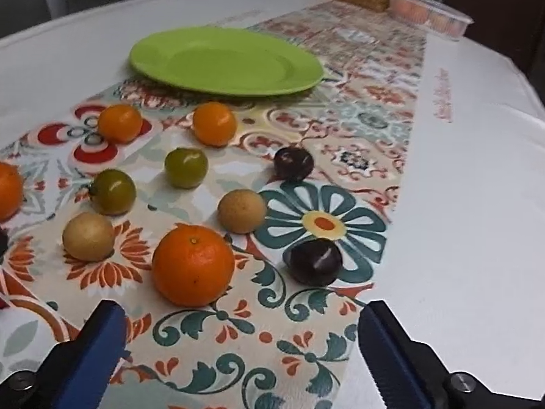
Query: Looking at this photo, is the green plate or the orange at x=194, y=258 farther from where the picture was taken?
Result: The green plate.
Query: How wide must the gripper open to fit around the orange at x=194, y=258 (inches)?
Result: 1.5 inches.
